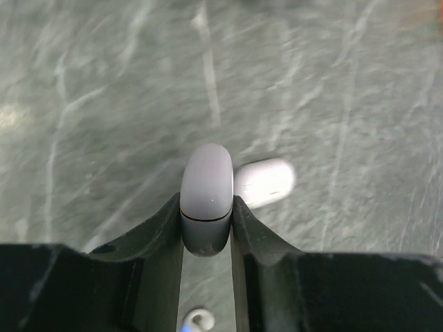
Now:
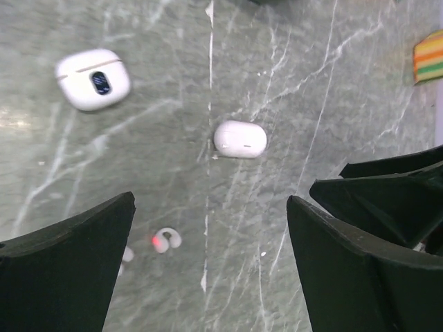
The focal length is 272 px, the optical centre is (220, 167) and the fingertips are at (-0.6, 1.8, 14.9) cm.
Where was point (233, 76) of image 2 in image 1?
[242, 101]
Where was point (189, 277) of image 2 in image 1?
out of view
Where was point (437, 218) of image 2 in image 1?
out of view
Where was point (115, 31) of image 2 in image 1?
[77, 92]
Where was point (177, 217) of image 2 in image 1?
[204, 292]
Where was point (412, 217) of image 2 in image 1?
out of view
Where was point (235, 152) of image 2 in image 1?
[261, 204]
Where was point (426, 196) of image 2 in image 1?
out of view
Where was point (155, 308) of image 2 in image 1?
out of view
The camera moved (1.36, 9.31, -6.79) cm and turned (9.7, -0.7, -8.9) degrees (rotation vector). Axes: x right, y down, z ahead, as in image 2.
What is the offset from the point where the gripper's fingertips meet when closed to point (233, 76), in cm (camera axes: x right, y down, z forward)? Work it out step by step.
Same point in image 1: (242, 101)
Lens distortion: small
With the camera's turn undone = (242, 101) rotated by (-9.7, 0.7, 8.9) degrees = (251, 152)
Shift in y = 152 − 76 = 76 px
Pixels from centre = 152 − 167 = -15 px
Depth = (focal length × move down − pixels from centre × move ahead) ÷ shift = (272 × 9.31 − (-15) × (-6.79)) ÷ 76 = (2532.32 − 101.85) ÷ 76 = 2430.47 ÷ 76 = 32.0 cm
Right of the camera = (x − centre x) × depth ÷ focal length = (233 − 220) × 32.0 ÷ 272 = 1.5 cm
Down from the camera = (y − centre y) × depth ÷ focal length = (76 − 167) × 32.0 ÷ 272 = -10.7 cm
From the fingertips = (right, down, depth) − fingertips = (1.5, -10.7, 32.0) − (-0.6, 1.8, 14.9) = (2.1, -12.5, 17.1) cm
Would closing now pinch that exact spot? no
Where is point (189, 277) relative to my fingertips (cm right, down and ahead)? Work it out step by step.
Same point in image 1: out of view, so can't triangulate
Depth ≈ 29.2 cm
Right of the camera = (x − centre x) × depth ÷ focal length = (189 − 220) × 29.2 ÷ 272 = -3.3 cm
Down from the camera = (y − centre y) × depth ÷ focal length = (277 − 167) × 29.2 ÷ 272 = 11.8 cm
From the fingertips = (right, down, depth) − fingertips = (-3.3, 11.8, 29.2) − (-0.6, 1.8, 14.9) = (-2.7, 10.0, 14.3) cm
Would closing now pinch that exact spot? no
